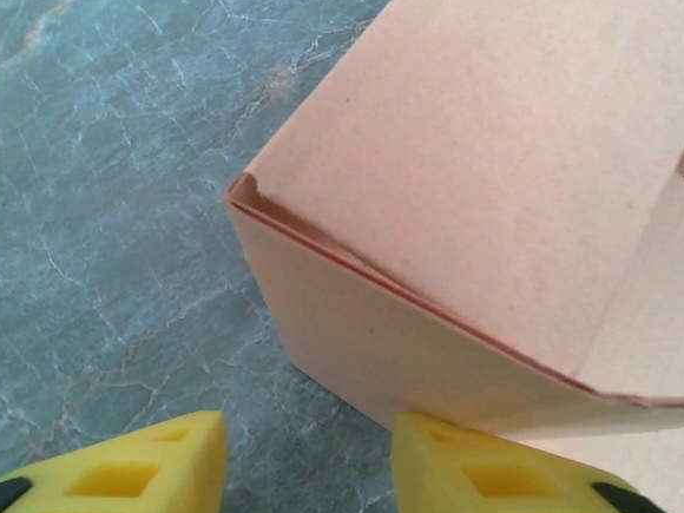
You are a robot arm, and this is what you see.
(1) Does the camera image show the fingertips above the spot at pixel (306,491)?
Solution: yes
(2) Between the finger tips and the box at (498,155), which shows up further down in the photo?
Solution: the finger tips
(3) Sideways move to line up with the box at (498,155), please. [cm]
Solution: right by 2.7
